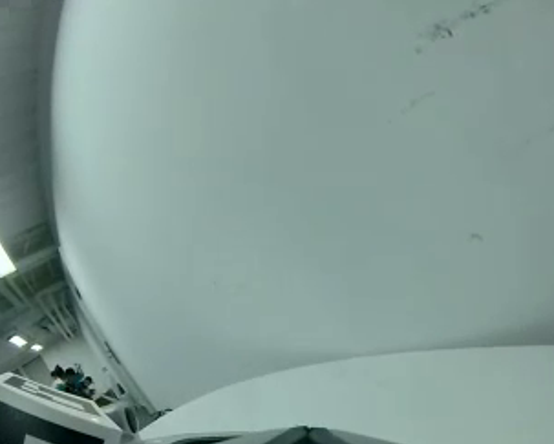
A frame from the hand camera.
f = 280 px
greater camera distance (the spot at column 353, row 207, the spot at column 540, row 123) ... spot at column 353, row 207
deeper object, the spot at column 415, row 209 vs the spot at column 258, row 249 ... spot at column 258, row 249
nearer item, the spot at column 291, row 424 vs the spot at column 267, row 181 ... spot at column 291, row 424
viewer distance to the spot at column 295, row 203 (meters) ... 0.386
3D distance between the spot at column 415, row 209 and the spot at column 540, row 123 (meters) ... 0.145
